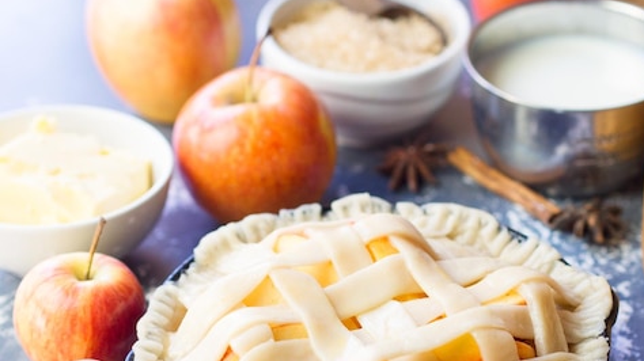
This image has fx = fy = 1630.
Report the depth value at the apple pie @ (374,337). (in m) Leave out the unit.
0.578

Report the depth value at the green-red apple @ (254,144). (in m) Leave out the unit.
0.702

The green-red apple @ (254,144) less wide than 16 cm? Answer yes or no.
Yes

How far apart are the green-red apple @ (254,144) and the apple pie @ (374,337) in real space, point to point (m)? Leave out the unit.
0.158

